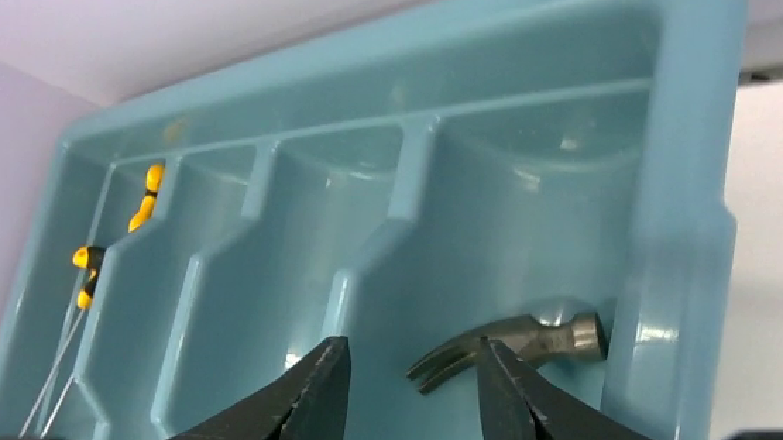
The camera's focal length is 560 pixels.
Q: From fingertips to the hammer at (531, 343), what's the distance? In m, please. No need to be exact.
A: 0.09 m
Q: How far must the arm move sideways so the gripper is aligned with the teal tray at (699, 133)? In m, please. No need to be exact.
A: Right: 0.07 m
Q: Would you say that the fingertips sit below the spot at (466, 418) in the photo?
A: No
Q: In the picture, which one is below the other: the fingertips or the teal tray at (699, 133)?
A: The fingertips
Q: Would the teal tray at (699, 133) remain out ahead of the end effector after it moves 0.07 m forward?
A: No
